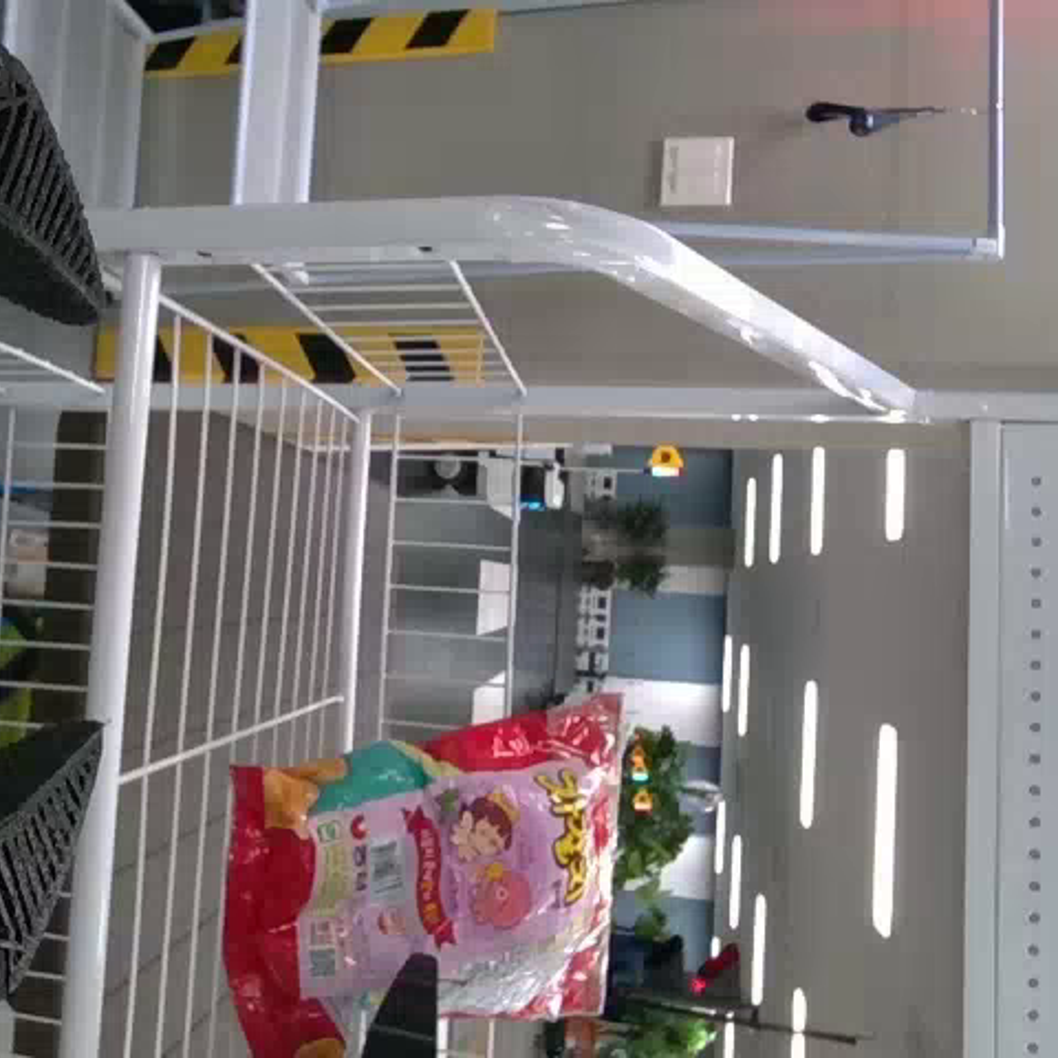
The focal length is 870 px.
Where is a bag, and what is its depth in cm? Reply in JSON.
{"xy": [441, 860], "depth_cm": 40.3}
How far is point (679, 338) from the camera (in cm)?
149.2
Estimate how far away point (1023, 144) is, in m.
1.388
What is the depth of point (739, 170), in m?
1.487
